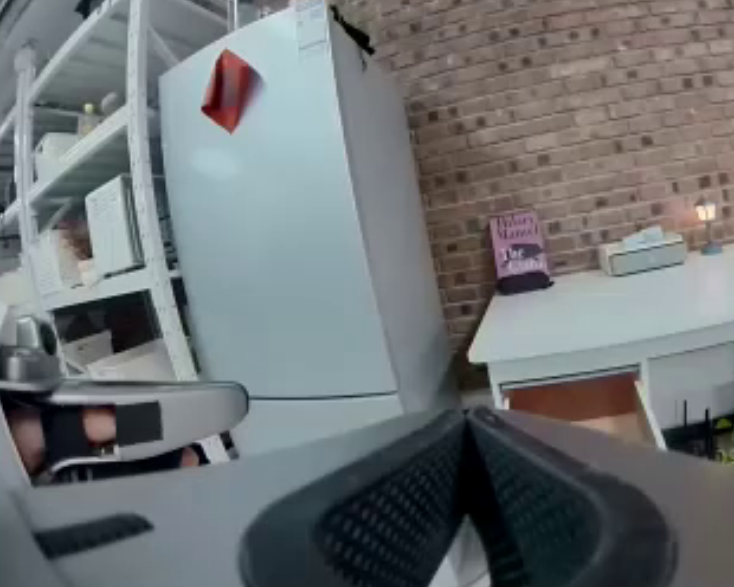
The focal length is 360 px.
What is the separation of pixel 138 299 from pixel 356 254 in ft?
3.086

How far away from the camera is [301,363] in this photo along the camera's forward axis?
801mm

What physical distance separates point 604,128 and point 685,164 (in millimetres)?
303

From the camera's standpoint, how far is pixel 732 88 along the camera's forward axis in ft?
2.153

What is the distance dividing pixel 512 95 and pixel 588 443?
1.214m

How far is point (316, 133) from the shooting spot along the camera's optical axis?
0.666 meters

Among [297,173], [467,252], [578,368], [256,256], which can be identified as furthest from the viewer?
[467,252]

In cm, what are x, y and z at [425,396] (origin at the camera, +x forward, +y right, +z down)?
(90.1, 13.9, 26.3)

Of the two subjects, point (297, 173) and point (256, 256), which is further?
point (256, 256)

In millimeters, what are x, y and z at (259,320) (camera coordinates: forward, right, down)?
(823, -240, 62)

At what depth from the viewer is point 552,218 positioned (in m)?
1.036

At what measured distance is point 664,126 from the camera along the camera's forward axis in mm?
804

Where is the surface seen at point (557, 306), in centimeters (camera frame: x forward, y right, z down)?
(79.5, 45.8, 4.3)

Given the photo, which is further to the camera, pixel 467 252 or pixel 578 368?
pixel 467 252

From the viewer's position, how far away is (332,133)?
653 mm

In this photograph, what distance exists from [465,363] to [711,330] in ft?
2.897

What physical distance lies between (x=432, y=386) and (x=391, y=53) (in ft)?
3.728

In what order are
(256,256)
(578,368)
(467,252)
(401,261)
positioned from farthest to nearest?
1. (467,252)
2. (401,261)
3. (256,256)
4. (578,368)

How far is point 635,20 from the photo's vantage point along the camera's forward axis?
745 mm

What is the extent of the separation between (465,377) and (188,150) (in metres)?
1.130

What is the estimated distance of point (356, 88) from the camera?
0.725 meters

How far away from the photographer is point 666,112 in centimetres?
78.8
